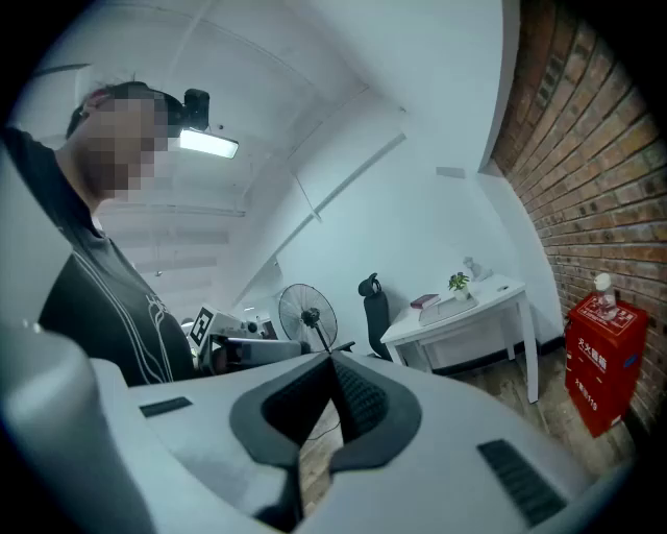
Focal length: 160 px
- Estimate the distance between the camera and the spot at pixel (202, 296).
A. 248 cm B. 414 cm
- B
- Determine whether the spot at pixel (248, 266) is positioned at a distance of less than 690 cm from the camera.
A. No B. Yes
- B
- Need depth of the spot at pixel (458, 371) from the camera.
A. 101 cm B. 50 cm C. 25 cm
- A
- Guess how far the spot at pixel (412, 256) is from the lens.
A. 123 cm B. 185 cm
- A
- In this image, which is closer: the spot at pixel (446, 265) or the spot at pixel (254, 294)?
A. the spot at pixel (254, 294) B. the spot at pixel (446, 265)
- B
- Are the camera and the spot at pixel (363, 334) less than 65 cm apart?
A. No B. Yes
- A
